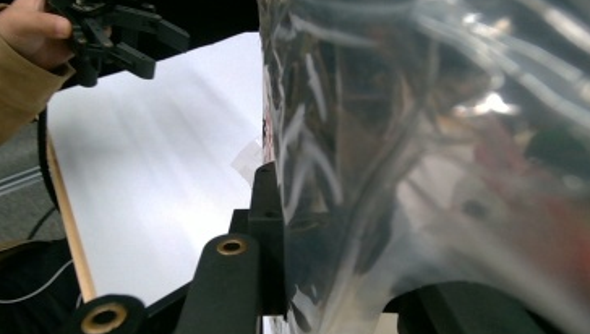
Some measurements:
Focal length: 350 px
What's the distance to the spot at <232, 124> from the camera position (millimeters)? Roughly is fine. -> About 534 mm.
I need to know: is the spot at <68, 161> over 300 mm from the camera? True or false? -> True.
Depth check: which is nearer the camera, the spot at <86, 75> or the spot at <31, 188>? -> The spot at <86, 75>.
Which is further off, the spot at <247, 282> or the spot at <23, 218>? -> The spot at <23, 218>.
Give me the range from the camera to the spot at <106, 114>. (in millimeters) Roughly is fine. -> About 547 mm.
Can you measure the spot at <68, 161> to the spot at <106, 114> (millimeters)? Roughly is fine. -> About 102 mm.
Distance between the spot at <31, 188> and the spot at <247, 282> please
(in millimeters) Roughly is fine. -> About 1540 mm.
